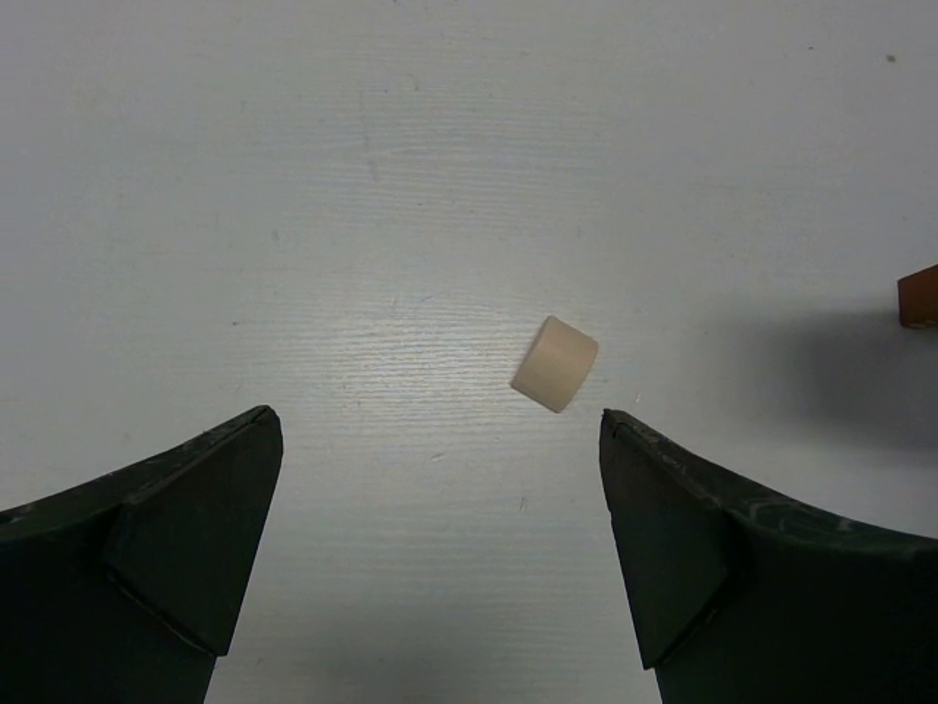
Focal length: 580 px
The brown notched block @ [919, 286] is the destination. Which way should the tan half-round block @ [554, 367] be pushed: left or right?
Right
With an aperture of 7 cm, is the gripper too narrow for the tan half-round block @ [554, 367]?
No
